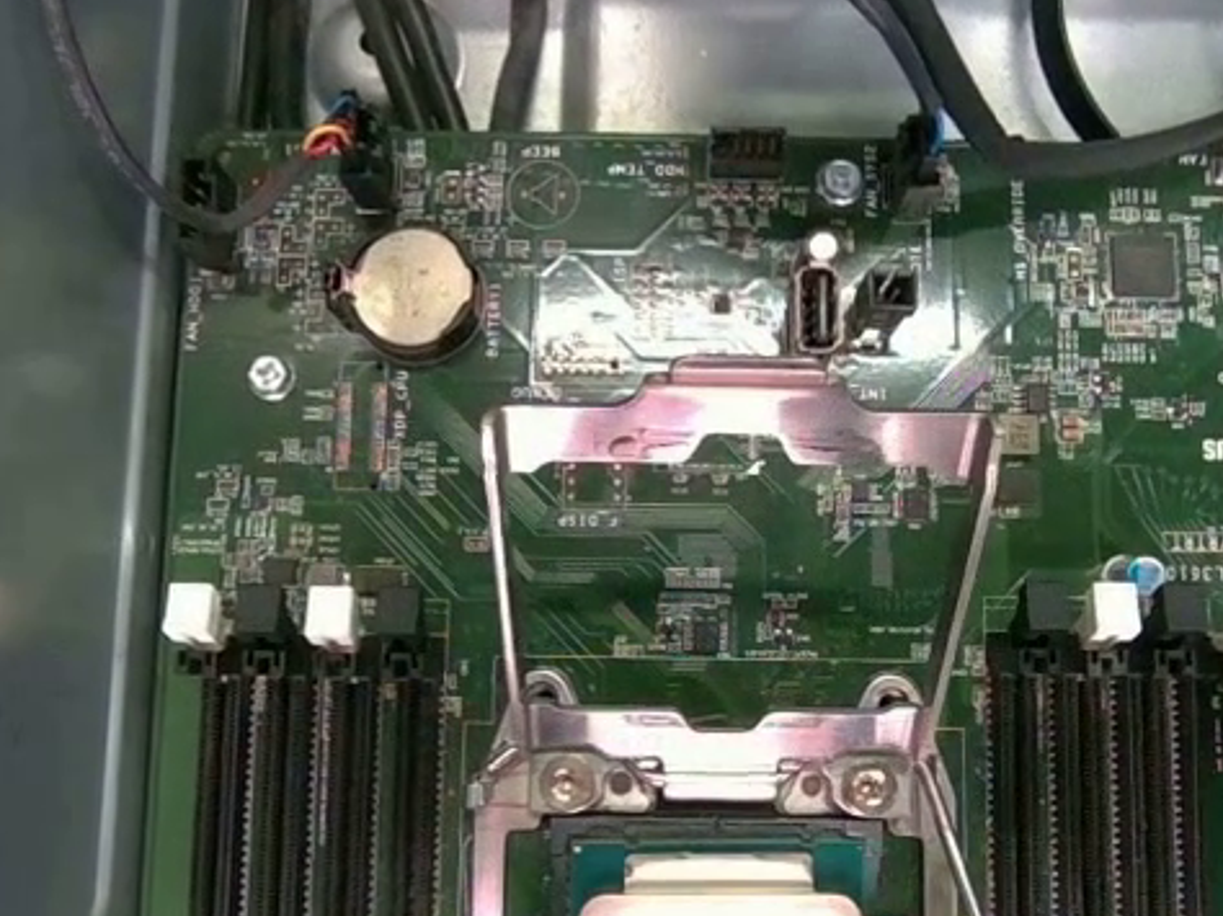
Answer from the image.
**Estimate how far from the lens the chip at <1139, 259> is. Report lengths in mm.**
173 mm

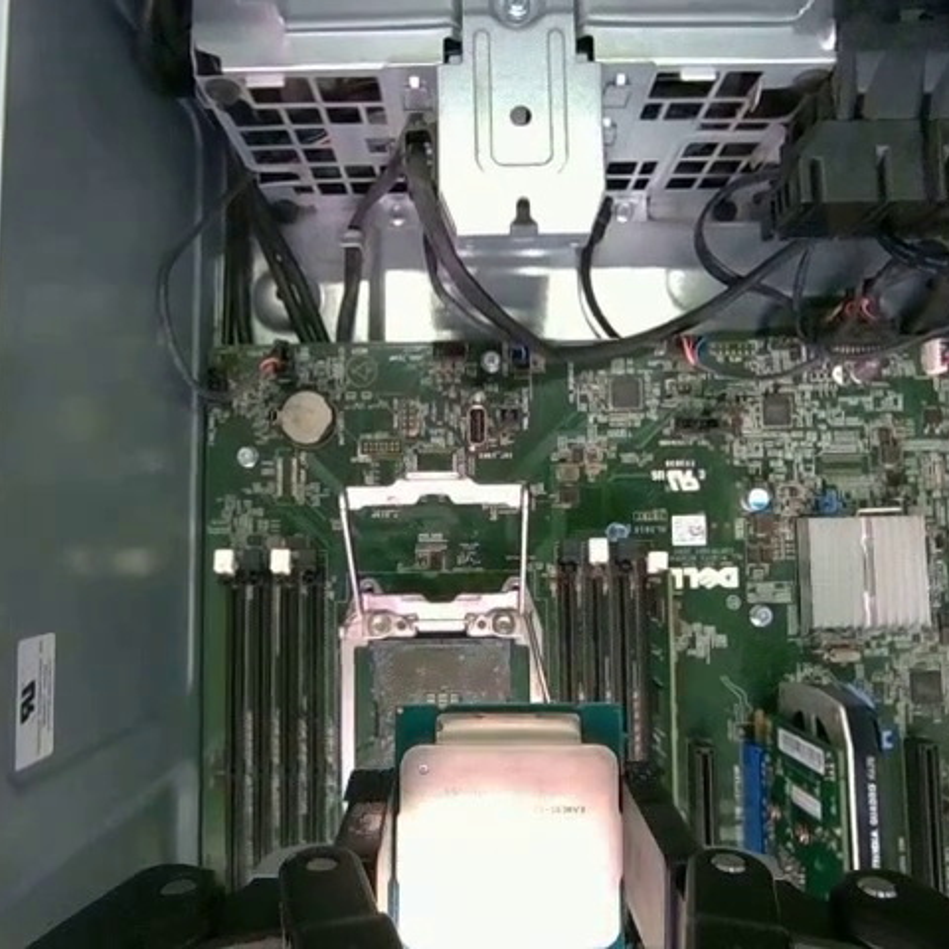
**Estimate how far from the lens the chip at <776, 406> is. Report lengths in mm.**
302 mm

